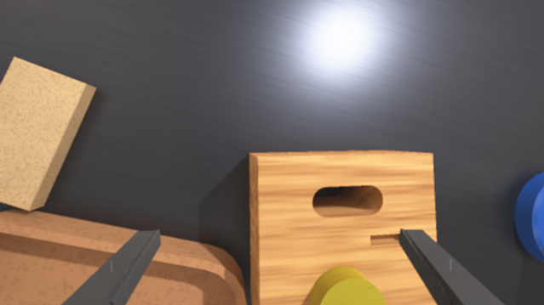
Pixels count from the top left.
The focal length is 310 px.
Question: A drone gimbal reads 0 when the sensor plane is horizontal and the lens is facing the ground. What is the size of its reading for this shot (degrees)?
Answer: 9°.

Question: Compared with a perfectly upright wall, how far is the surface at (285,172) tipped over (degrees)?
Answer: 90°.

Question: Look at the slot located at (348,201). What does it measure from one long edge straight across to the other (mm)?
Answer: 20 millimeters.

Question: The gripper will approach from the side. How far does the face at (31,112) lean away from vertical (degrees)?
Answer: 90°.

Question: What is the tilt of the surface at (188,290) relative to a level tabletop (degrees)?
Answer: 0°.

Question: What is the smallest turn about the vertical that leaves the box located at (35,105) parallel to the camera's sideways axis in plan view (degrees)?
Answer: 69°.

